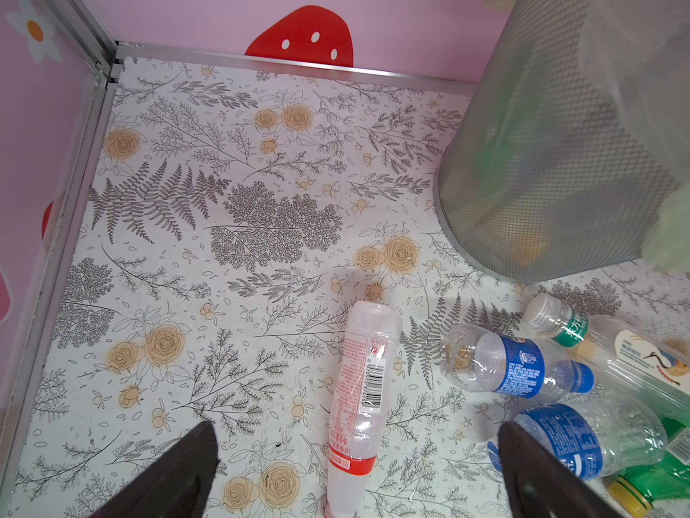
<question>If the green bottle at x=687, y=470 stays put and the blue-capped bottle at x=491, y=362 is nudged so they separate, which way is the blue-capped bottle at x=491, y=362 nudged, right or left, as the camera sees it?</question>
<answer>Left</answer>
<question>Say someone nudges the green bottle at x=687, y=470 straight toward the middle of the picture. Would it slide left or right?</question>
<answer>Left</answer>
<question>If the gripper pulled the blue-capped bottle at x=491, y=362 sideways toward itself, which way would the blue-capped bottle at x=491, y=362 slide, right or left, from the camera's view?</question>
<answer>Left</answer>
